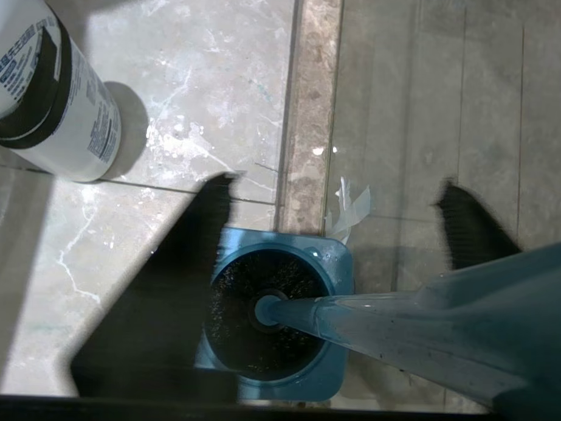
Please tell me the depth of pixel column 215, row 50 as seen from the camera.
[a] 791 millimetres
[b] 422 millimetres
b

Please tell me the depth of pixel column 522, row 144 as seen from the camera.
[a] 441 millimetres
[b] 771 millimetres
a

Please tell me the depth of pixel column 95, row 31 as seen from the camera.
[a] 734 millimetres
[b] 413 millimetres
b

Please tell me the depth of pixel column 111, row 149 as seen from the camera.
[a] 240 millimetres
[b] 373 millimetres
b

Please tell me the depth of pixel column 386, row 53 as seen from the camera.
[a] 414 millimetres
[b] 277 millimetres
a

Please tell me the depth of pixel column 53, row 211 as seen from the camera.
[a] 911 millimetres
[b] 389 millimetres
[c] 595 millimetres
[d] 254 millimetres
b

In three-dimensional space, how far apart are pixel column 215, row 50 and pixel column 95, row 31?
[a] 267 millimetres
[b] 124 millimetres
[c] 182 millimetres
[d] 391 millimetres
b

